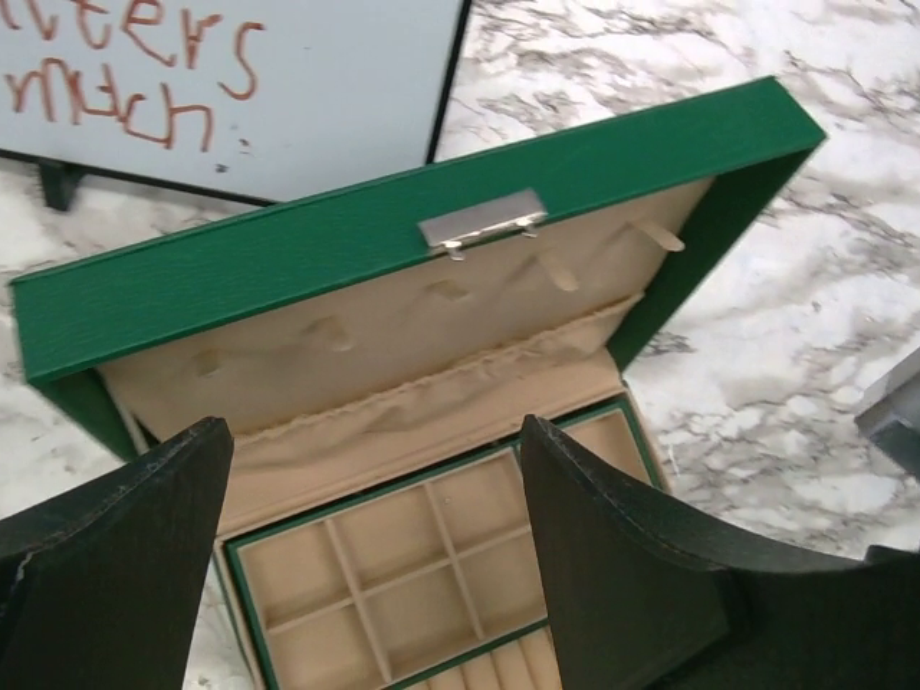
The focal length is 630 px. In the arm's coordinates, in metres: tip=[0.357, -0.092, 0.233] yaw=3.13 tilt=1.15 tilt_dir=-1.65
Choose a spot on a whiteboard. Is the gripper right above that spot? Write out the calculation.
Whiteboard: pixel (243, 99)
Where the gripper would land: (338, 477)
Error right in the picture ≈ -0.055 m
Error up in the picture ≈ 0.191 m
Picture right, in the arm's axes = (cos(yaw), sin(yaw)) = (cos(3.13), sin(3.13)) = (-1.000, 0.012)
Picture up, in the arm's axes = (-sin(yaw), cos(yaw)) = (-0.012, -1.000)
Move = error right · picture right + error up · picture up = -0.055 · (-1.000, 0.012) + 0.191 · (-0.012, -1.000) = (0.053, -0.192) m
Target = tip + move = (0.357, -0.092) + (0.053, -0.192) = (0.410, -0.284) m
Length of the move = √(0.053² + (-0.192)²) = 0.199 m
Lined up (within 0.02 m)? 0.199 ≥ 0.02, so no
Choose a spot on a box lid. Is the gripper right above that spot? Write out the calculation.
Box lid: pixel (709, 150)
Where the gripper would land: (338, 477)
Error right in the picture ≈ 0.095 m
Error up in the picture ≈ 0.082 m
Picture right, in the arm's axes = (cos(yaw), sin(yaw)) = (cos(3.13), sin(3.13)) = (-1.000, 0.012)
Picture up, in the arm's axes = (-sin(yaw), cos(yaw)) = (-0.012, -1.000)
Move = error right · picture right + error up · picture up = 0.095 · (-1.000, 0.012) + 0.082 · (-0.012, -1.000) = (-0.096, -0.081) m
Target = tip + move = (0.357, -0.092) + (-0.096, -0.081) = (0.261, -0.173) m
Length of the move = √((-0.096)² + (-0.081)²) = 0.126 m
Lined up (within 0.02 m)? 0.126 ≥ 0.02, so no
